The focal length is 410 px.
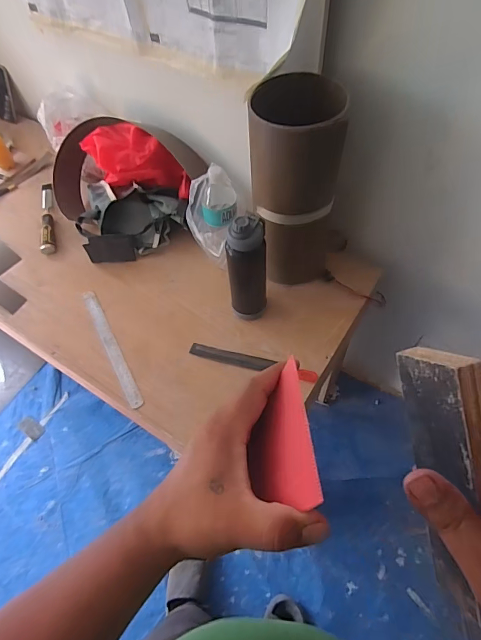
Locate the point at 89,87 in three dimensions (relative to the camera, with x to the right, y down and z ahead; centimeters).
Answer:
(-41.0, -63.2, 110.2)

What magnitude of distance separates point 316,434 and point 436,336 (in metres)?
0.557

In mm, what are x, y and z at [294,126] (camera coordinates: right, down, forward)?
(89, -318, 668)

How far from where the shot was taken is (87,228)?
42.75 inches

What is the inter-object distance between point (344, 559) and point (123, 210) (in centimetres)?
117.0

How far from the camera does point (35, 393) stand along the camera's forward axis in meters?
1.513

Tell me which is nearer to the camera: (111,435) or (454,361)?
(454,361)

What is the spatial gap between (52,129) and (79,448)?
3.314 feet

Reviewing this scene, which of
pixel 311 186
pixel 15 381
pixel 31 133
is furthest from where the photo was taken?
pixel 15 381

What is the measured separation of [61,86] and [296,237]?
0.785 meters

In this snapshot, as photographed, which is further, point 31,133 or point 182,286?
point 31,133

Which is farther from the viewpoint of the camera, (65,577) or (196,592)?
(196,592)

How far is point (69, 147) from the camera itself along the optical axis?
1.089 m

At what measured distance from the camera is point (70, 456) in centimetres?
138.1

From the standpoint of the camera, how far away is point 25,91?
1325 mm

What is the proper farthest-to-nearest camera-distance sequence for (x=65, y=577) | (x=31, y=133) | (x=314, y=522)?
(x=31, y=133), (x=65, y=577), (x=314, y=522)

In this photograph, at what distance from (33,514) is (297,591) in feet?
2.775

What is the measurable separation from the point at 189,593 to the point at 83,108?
1.383 metres

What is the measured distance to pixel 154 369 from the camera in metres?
0.856

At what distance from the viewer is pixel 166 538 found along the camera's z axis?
0.840ft

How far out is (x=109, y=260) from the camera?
1021mm

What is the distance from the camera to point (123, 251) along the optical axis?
3.314 feet

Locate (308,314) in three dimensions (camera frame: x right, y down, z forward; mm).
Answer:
(157, -12, 933)
